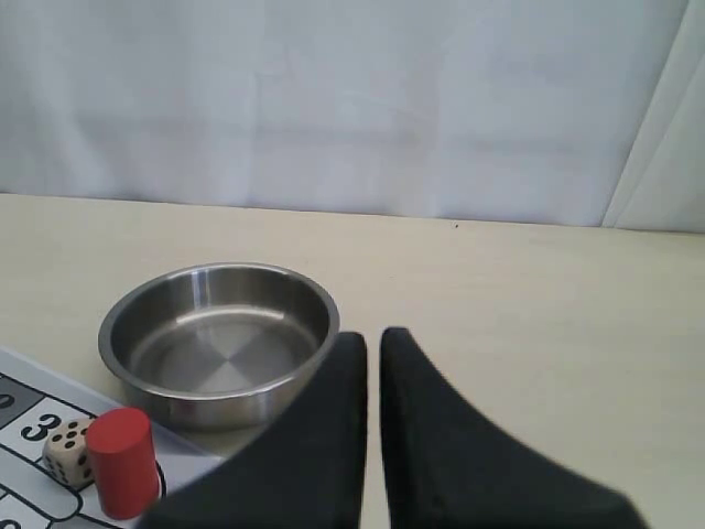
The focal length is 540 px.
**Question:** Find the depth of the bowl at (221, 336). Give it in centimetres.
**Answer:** 47.3

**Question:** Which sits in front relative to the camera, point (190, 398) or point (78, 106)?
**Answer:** point (190, 398)

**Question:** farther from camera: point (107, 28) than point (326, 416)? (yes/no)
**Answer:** yes

